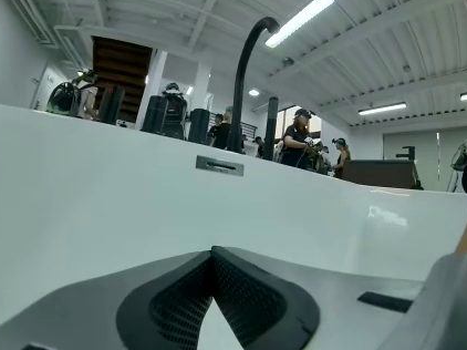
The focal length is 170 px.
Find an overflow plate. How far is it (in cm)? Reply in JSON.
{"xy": [220, 167], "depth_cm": 35.0}
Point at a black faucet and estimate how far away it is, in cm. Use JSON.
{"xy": [238, 102], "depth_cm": 41.7}
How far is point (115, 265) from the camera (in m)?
0.264
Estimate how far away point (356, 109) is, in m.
3.643
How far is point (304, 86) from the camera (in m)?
3.549
